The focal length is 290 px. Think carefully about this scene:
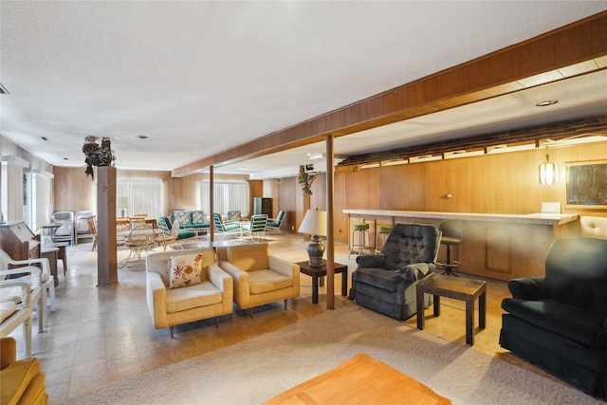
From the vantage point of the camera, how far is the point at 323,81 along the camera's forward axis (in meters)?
2.62

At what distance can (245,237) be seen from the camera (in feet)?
33.0

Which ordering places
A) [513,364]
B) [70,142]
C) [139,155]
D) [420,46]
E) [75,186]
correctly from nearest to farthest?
[420,46], [513,364], [70,142], [139,155], [75,186]

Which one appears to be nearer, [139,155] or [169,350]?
[169,350]

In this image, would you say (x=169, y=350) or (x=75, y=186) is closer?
(x=169, y=350)

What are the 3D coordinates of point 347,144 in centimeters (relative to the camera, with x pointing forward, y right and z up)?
(595, 91, 119)

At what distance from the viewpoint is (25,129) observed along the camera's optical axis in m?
4.30

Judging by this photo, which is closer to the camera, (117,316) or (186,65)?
(186,65)

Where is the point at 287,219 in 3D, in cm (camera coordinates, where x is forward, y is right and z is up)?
(1128, -61, -67)

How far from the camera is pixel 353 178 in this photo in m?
7.75

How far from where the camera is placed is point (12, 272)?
9.91ft

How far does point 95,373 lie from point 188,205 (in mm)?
9423

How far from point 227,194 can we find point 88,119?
27.5 ft

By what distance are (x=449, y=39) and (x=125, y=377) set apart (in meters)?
3.53

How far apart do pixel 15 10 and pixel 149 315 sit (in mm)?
3221

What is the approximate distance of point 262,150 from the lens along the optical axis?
511cm

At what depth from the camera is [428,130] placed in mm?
4723

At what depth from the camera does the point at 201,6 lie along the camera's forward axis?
5.16ft

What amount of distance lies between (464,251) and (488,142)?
191cm

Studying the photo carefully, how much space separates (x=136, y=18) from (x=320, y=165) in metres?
7.26

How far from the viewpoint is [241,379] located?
230 cm

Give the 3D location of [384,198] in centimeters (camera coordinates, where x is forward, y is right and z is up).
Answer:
(690, 194, 9)

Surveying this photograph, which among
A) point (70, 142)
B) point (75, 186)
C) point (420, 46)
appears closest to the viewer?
point (420, 46)
